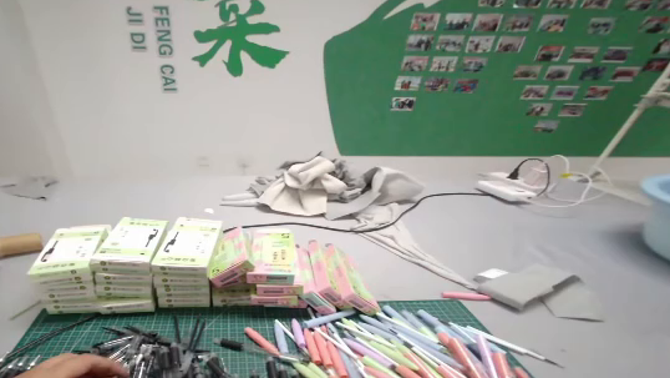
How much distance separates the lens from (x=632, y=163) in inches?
57.74

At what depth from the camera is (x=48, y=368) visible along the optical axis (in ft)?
0.827

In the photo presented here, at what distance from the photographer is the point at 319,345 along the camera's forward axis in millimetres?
441

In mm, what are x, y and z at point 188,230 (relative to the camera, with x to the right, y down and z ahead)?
(-223, 80, 564)

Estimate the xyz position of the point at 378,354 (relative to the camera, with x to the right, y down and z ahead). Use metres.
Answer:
(0.054, 0.252, 0.431)

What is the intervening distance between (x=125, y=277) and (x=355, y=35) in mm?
2874

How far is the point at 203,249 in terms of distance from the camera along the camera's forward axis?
502mm

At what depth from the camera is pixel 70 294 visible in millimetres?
440

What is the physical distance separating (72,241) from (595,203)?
4.036 feet

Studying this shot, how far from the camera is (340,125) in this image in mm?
3368

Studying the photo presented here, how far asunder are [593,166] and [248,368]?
4.363ft

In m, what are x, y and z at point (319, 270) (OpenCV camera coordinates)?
(-0.021, 0.159, 0.566)

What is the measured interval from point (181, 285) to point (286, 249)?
16.5 cm

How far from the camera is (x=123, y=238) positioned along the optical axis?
0.498 metres

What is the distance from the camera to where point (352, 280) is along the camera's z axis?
0.552 m

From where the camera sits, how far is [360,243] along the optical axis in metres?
0.766
